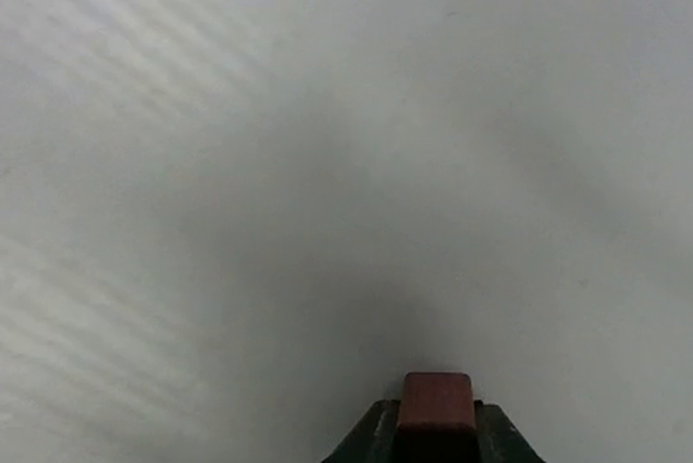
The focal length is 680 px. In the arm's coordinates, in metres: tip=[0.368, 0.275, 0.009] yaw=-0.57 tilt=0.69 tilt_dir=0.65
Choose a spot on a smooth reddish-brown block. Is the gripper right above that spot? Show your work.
Smooth reddish-brown block: at (437, 402)
Going straight down, the gripper lands at: (434, 417)
Gap right in the picture ≈ -0.003 m
Gap up in the picture ≈ 0.008 m
Picture right, in the arm's axes = (cos(yaw), sin(yaw)) = (cos(-0.57), sin(-0.57)) = (0.842, -0.540)
Picture up, in the arm's axes = (-sin(yaw), cos(yaw)) = (0.540, 0.842)
Move = gap right × picture right + gap up × picture up = -0.003 × (0.842, -0.540) + 0.008 × (0.540, 0.842) = (0.002, 0.008) m
Target = tip + move = (0.368, 0.275) + (0.002, 0.008) = (0.370, 0.283) m
Distance to move = √(0.002² + 0.008²) = 0.008 m
Lined up (within 0.02 m)? 0.008 < 0.02, so yes
